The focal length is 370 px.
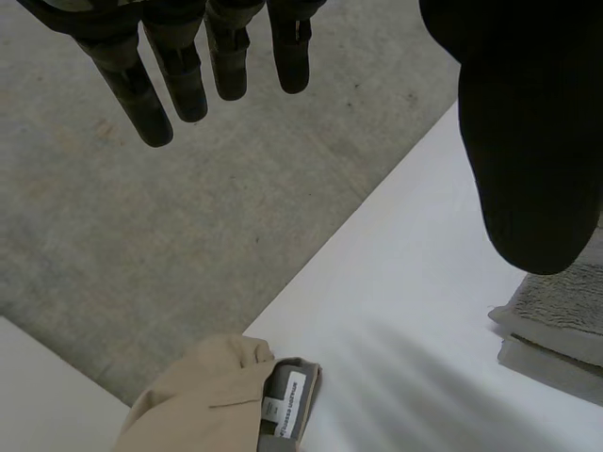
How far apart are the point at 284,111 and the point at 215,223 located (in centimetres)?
23.9

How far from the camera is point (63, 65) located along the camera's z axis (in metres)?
0.574

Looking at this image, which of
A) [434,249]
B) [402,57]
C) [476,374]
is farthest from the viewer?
[402,57]

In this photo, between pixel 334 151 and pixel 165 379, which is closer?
pixel 165 379

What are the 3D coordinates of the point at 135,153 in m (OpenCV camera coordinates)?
(-0.278, -0.125, 0.612)

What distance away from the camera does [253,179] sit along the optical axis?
2.195 feet

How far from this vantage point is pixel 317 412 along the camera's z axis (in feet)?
1.161

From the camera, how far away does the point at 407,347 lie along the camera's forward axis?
0.333m

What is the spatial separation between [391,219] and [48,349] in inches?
22.81

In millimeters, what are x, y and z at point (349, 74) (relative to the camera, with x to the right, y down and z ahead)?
(89, -295, 704)

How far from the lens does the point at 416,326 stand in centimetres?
34.4

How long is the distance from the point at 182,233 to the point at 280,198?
0.185m

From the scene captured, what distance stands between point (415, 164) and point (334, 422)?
47.4 centimetres

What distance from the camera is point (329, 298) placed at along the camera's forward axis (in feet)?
1.699

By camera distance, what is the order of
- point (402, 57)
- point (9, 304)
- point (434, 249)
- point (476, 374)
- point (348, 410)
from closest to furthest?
point (476, 374) < point (348, 410) < point (434, 249) < point (9, 304) < point (402, 57)

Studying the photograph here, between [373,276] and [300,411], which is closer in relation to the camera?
[300,411]

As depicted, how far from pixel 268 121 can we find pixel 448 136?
12.64 inches

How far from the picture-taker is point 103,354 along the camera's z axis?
62.2 cm

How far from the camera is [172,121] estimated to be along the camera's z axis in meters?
0.624

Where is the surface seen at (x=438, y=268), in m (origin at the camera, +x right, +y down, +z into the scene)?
(0.141, 0.041, 0.383)

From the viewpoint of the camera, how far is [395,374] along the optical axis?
0.319 metres

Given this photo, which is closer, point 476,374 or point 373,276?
point 476,374

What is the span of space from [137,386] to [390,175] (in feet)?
1.982
